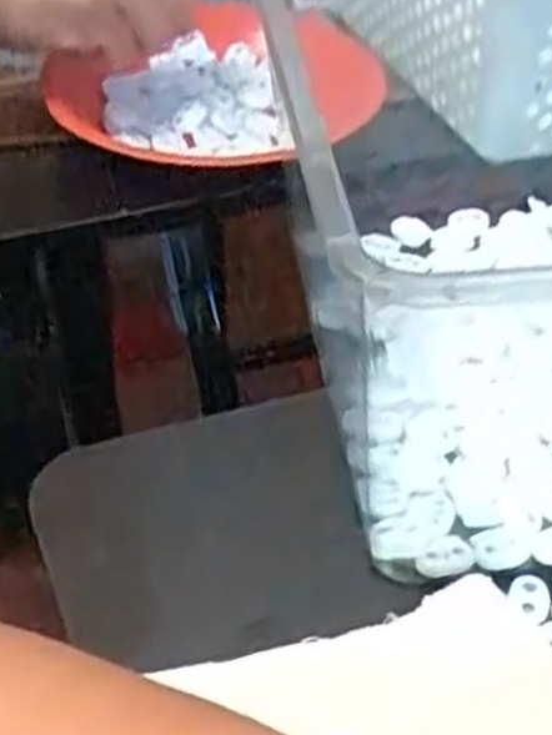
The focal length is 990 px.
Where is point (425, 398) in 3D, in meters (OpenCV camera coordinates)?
(0.063, 0.014, 0.420)

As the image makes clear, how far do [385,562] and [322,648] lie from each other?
5.2 cm

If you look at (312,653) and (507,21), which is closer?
(312,653)

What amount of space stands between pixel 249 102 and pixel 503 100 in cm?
14.9

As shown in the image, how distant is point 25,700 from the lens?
9.98 inches

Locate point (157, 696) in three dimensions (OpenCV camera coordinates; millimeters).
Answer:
(-32, 87, 254)

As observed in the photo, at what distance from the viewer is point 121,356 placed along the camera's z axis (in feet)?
2.565

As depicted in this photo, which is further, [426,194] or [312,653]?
[426,194]

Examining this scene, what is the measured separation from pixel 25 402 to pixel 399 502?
21.80 inches

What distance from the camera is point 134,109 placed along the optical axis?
61.5 cm

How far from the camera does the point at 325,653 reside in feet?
1.057

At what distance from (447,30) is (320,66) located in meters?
0.116

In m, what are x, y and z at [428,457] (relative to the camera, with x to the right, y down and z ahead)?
(0.062, 0.037, 0.398)

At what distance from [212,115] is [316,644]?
386mm

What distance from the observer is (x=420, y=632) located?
12.70 inches

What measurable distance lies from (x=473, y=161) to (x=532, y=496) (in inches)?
11.43

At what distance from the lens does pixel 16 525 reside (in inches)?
36.82

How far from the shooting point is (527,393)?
430mm

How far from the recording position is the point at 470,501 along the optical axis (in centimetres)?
38.2

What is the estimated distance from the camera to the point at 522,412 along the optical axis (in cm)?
42.1
